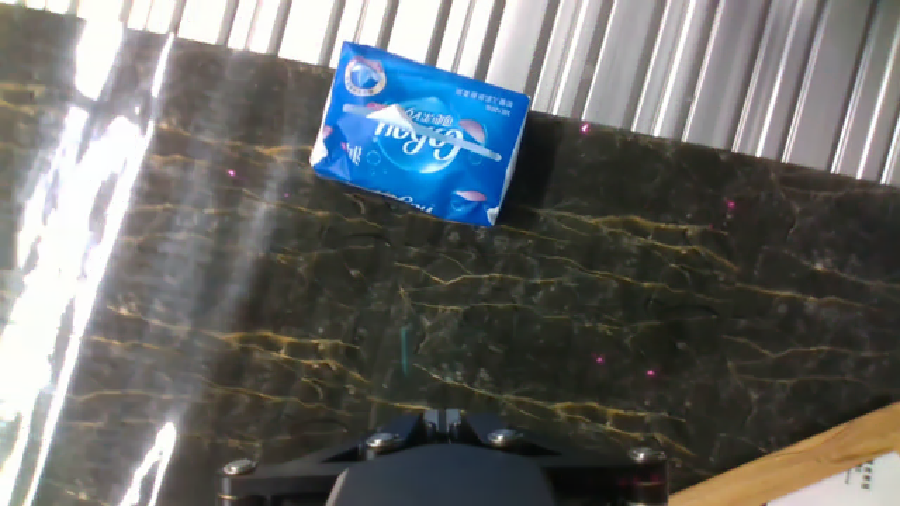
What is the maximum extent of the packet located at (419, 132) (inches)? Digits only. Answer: 5.4
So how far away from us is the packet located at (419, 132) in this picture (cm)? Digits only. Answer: 43.3
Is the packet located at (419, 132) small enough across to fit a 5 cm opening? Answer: No.
